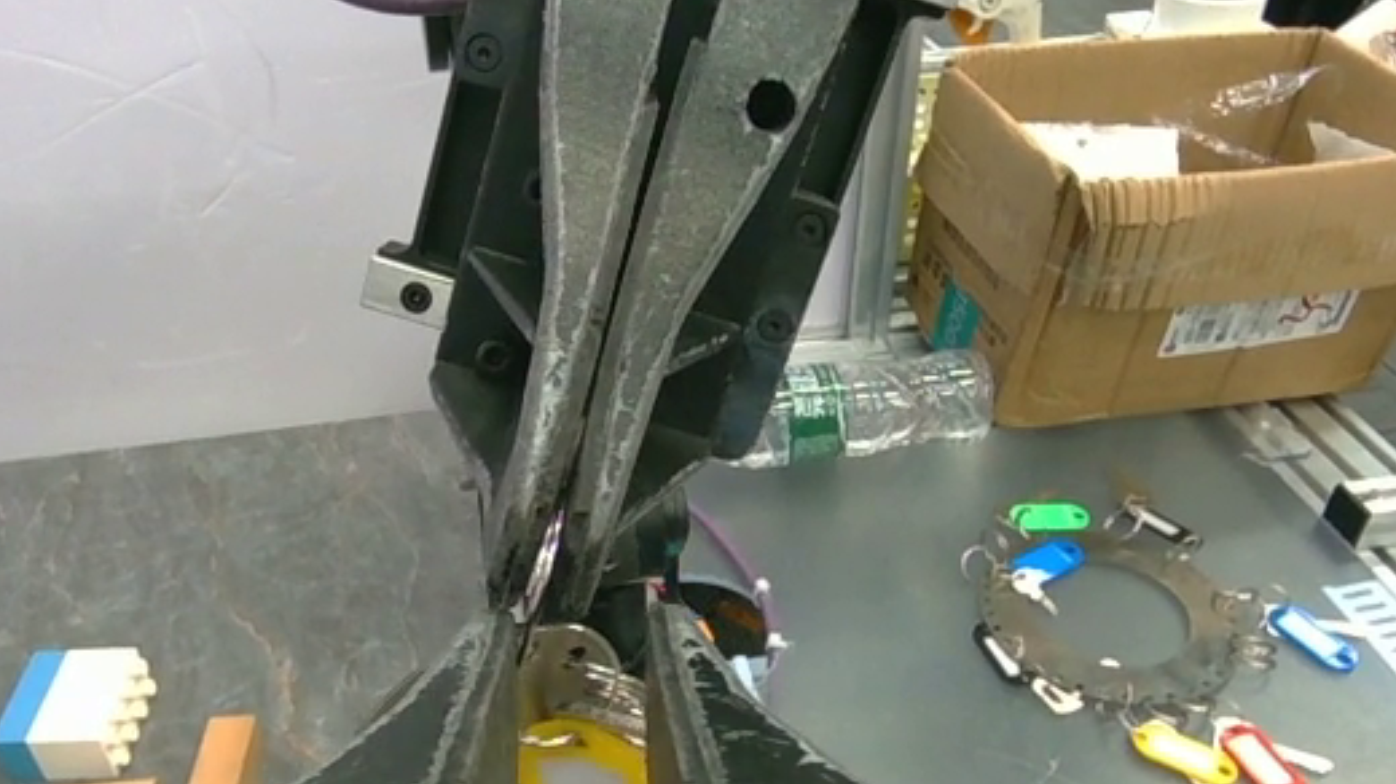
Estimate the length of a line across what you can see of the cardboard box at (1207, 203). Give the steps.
Real size ≈ 25.0 cm
Edges: (1199, 38), (1218, 403)
Apparent size = √((1218 − 1199)² + (403 − 38)²) = 365 px
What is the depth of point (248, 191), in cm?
77.3
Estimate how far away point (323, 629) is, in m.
0.674
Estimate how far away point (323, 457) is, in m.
0.809
